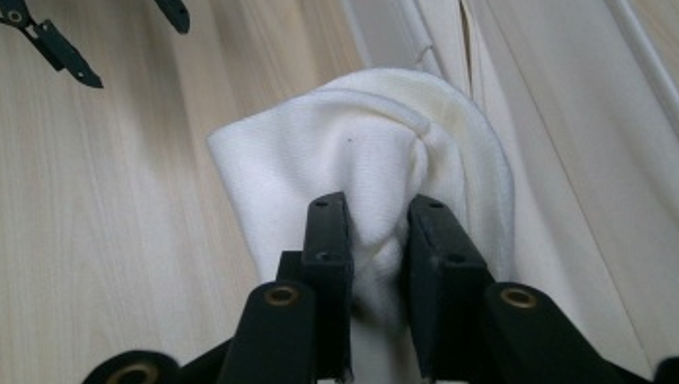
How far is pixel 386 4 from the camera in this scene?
226mm

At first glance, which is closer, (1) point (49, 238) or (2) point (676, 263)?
(2) point (676, 263)

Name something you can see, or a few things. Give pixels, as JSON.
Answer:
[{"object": "folded white cloth", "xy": [359, 171]}]

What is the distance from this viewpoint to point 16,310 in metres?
0.26

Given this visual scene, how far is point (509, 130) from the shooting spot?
11.05 inches

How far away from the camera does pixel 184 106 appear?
0.980 feet

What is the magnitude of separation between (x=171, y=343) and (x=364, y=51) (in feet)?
0.76

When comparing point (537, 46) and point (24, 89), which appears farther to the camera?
point (24, 89)

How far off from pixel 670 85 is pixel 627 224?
0.259ft

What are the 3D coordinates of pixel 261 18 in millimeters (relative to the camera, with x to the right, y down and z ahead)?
(-59, -131, 322)

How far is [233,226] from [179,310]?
6.1cm

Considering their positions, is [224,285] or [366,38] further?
[366,38]

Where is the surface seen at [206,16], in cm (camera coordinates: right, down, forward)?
(-10.1, -13.3, 32.3)

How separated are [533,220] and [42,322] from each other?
12.11 inches

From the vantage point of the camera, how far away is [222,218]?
0.900 feet

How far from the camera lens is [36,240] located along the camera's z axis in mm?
269

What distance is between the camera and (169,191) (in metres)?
0.28

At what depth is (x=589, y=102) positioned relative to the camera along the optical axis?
0.24 metres
